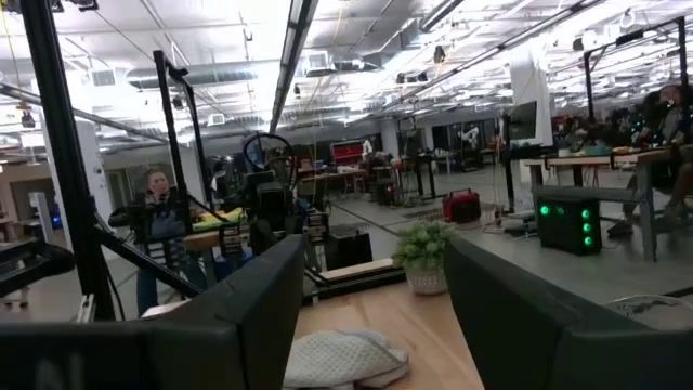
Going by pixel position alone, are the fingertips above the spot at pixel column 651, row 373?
yes

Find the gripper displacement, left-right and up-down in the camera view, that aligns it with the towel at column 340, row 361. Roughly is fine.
left 2 cm, then down 29 cm

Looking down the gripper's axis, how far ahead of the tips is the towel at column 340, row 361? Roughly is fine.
about 24 cm

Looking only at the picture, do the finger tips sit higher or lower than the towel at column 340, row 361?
higher

